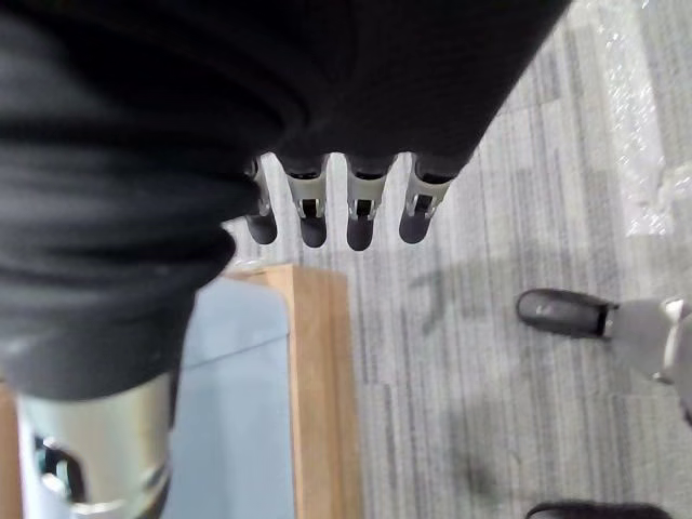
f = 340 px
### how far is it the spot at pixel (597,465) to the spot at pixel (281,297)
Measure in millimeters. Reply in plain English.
The real-world distance between the spot at pixel (597,465) and the spot at pixel (281,297) is approximately 567 millimeters.

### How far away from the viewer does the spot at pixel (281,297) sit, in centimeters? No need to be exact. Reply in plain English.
The depth of the spot at pixel (281,297) is 44 centimeters.

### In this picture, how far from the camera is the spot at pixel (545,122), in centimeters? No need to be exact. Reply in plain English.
The spot at pixel (545,122) has a depth from the camera of 56 centimeters.

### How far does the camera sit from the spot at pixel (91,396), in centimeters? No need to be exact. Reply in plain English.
From where the picture was taken, the spot at pixel (91,396) is about 6 centimeters away.

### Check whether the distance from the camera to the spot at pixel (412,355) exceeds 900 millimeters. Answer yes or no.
No.

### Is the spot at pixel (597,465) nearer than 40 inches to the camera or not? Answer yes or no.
Yes.

